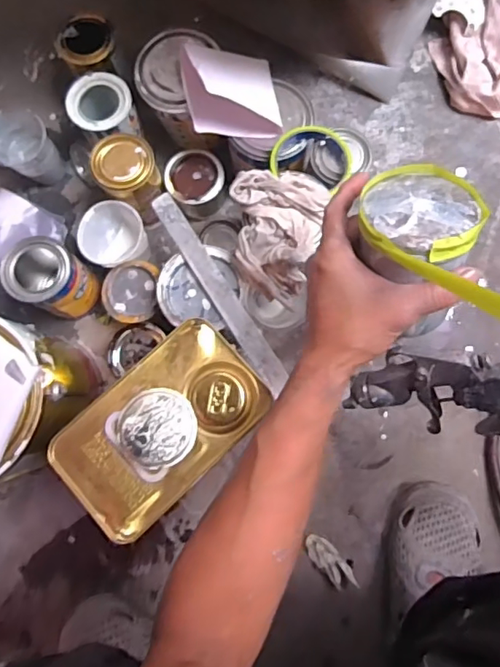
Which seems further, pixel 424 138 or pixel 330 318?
pixel 424 138

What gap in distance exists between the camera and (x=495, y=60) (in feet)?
2.408

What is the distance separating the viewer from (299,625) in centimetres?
68.9

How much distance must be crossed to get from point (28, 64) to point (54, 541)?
2.202 feet

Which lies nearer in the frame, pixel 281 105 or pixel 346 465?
pixel 281 105

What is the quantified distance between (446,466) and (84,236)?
1.758 ft

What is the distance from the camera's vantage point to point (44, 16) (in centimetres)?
80.2

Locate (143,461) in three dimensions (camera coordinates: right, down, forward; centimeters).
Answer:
(-8.4, 10.0, 45.0)

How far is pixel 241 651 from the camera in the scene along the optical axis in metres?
0.382

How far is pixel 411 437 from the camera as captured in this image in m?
0.700

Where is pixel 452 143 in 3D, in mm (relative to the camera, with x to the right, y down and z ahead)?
(298, -280, 741)

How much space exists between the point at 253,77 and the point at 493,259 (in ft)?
1.350

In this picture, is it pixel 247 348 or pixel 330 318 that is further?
pixel 247 348

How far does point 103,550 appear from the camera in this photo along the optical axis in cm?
70.5

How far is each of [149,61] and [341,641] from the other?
732 millimetres

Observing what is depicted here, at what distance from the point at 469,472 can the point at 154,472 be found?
17.00 inches

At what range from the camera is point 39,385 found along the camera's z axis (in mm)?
515

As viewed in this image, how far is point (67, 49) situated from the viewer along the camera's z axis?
0.642 m

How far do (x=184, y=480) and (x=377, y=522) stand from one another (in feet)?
1.109

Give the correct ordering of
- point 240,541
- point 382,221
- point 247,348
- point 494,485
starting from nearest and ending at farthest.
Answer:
point 382,221
point 240,541
point 247,348
point 494,485

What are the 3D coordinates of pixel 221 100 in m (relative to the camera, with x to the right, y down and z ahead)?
(-0.032, -0.265, 0.579)

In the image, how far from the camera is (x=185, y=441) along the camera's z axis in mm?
454

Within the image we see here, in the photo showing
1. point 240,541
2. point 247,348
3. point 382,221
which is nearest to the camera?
point 382,221
